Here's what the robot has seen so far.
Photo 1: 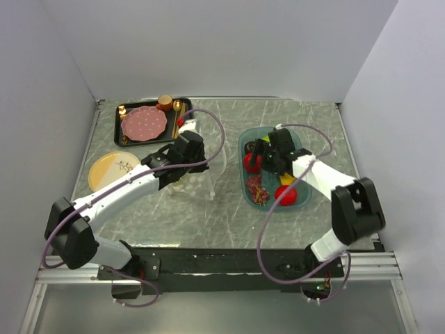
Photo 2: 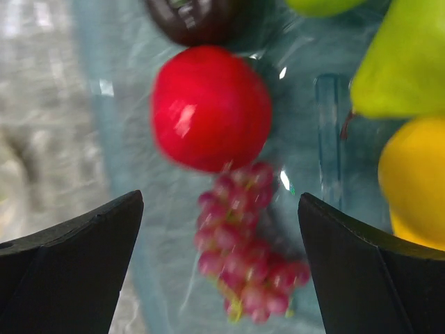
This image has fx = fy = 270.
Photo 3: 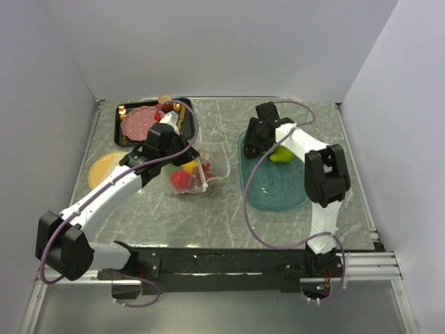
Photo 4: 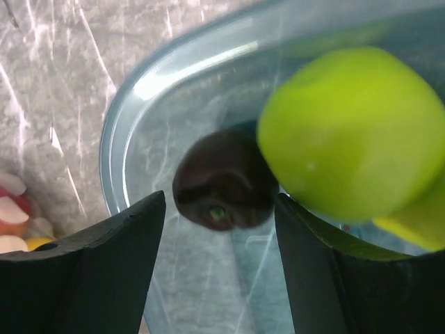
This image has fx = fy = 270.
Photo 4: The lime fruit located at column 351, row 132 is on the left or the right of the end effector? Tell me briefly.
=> Hmm, right.
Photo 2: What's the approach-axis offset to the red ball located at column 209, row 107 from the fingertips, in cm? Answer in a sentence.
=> I'd say 2.9 centimeters.
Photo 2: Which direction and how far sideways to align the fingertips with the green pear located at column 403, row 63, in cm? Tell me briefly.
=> Maybe 8.3 centimeters to the right.
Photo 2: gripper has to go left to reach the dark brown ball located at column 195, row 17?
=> yes
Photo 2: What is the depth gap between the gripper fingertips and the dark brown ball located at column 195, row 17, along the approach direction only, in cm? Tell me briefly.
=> Around 7.0 centimeters to go.
